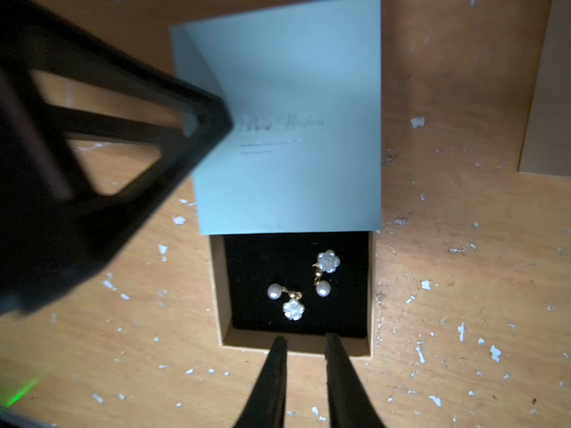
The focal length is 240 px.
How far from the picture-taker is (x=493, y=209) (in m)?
0.13

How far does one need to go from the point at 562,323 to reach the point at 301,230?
0.17 meters

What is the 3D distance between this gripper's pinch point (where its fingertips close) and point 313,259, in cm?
5.1

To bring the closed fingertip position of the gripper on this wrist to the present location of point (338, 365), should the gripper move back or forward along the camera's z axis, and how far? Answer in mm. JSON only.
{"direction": "back", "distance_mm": 18}

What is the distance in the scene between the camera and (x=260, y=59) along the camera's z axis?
4.06 inches

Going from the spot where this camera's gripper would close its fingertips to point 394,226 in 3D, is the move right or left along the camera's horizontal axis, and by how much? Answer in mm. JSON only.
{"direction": "right", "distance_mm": 60}

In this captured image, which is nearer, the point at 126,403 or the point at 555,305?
the point at 555,305

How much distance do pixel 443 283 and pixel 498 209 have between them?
0.05 m

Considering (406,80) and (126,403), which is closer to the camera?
(406,80)

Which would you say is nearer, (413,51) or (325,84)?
(325,84)

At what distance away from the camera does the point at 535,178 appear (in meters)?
0.12

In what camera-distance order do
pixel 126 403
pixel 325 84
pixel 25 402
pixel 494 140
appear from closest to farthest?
pixel 325 84
pixel 494 140
pixel 126 403
pixel 25 402

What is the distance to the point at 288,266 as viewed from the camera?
14.2 cm

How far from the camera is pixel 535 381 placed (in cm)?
14.3

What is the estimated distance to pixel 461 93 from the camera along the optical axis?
4.79 inches

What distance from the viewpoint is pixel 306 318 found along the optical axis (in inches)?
5.80

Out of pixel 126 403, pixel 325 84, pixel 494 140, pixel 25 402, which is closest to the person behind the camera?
pixel 325 84

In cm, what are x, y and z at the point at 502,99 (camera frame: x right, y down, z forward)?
(11.3, -5.5, 11.8)

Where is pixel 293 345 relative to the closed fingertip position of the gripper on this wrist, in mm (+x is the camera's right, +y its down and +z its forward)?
(-1, 24, 50)

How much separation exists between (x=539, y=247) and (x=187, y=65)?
20.4 centimetres

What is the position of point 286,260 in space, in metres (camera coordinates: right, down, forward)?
(0.001, 0.025, 0.142)

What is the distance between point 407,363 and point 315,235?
0.11m

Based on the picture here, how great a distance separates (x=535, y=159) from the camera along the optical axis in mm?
120

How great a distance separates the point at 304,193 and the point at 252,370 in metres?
0.14

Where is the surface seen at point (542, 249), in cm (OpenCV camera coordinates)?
(14.5, 1.9, 12.7)

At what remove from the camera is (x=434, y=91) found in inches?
4.88

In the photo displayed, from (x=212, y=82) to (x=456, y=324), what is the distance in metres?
0.19
